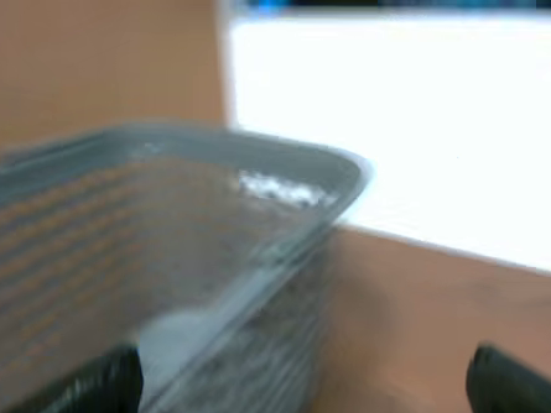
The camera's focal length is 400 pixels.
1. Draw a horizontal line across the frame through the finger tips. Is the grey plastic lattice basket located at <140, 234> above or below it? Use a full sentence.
The grey plastic lattice basket located at <140, 234> appears above the finger tips in the frame.
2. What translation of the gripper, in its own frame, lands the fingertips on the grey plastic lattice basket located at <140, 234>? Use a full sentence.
The fingertips will meet the grey plastic lattice basket located at <140, 234> after a gripper-frame move of 18.5 centimeters left, 14.3 centimeters down and 33.8 centimeters forward.
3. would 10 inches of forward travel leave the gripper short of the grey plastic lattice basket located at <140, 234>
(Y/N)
Y.
